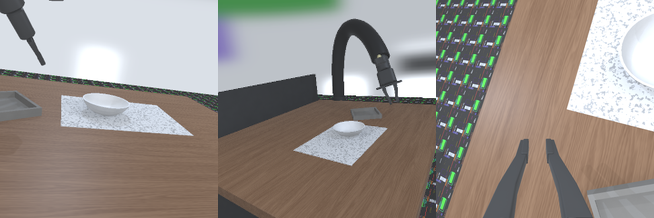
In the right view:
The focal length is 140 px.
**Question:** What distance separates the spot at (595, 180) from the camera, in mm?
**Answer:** Somewhere near 207 millimeters.

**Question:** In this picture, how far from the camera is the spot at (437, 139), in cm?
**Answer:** Maybe 132.5 centimeters.

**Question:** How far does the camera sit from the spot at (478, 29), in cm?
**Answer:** 146.9 centimeters.

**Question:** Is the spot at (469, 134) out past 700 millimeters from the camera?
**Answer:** yes

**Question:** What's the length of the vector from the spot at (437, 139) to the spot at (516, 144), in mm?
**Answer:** About 1497 millimeters, straight-line.

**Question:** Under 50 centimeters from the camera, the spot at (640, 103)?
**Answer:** yes

